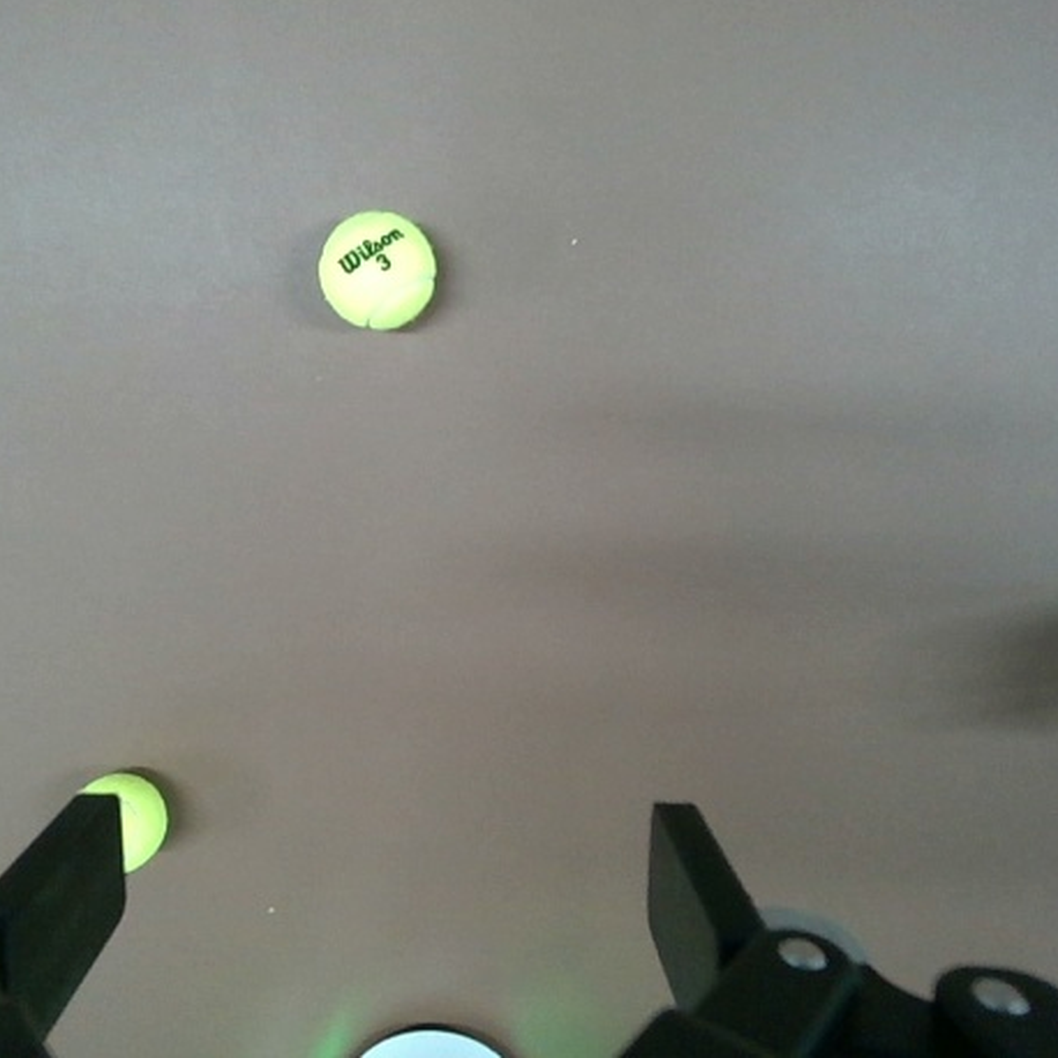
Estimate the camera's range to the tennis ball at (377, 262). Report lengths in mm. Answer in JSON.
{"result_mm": 505}
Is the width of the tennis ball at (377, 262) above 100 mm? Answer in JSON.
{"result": false}
